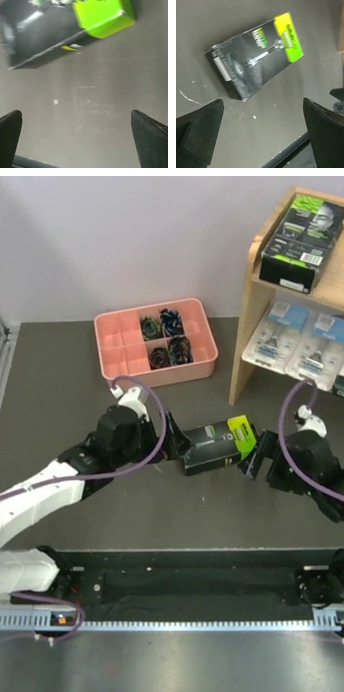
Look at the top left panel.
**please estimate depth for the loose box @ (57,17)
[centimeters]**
21.9 centimeters

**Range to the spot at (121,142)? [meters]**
0.255 meters

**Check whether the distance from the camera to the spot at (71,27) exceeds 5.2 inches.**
yes

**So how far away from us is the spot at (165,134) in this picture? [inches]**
3.7 inches

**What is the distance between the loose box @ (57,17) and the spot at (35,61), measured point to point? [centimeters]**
7.7 centimeters

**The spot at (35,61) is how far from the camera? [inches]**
10.4 inches

